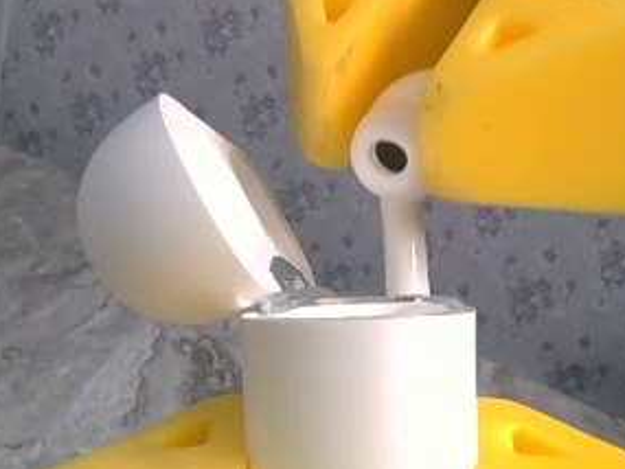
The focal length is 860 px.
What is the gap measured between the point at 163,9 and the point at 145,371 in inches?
13.91

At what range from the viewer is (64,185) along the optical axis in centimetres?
78.9

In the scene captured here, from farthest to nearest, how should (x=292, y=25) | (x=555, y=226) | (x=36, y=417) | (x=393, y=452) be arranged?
(x=555, y=226)
(x=36, y=417)
(x=292, y=25)
(x=393, y=452)

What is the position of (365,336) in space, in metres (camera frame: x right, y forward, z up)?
(0.004, 0.071, -0.008)

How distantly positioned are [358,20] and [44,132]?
0.832 m

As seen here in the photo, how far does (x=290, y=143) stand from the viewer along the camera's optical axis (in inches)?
31.44

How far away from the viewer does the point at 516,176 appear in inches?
4.00

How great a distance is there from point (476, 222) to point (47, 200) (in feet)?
1.238

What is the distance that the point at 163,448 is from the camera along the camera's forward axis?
80 millimetres

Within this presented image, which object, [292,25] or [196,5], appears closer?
[292,25]

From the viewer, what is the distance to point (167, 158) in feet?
0.243

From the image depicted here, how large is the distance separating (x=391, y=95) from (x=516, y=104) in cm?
1.6

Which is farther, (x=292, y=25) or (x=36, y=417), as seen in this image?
(x=36, y=417)

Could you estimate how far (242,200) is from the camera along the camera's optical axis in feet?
0.254

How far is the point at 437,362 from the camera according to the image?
7.3cm

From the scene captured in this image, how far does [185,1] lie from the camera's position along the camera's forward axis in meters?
0.780

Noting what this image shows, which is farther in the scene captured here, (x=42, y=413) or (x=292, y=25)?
(x=42, y=413)

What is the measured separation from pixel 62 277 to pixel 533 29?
24.24 inches

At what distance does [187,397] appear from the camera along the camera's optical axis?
59.6 centimetres

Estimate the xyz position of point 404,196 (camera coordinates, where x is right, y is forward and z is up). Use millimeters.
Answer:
(11, 100, 5)

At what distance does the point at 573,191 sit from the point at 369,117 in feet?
0.087

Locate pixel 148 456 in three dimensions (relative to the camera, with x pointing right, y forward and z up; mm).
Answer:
(-14, 79, -19)

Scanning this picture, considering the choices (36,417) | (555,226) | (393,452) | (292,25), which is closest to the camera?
(393,452)
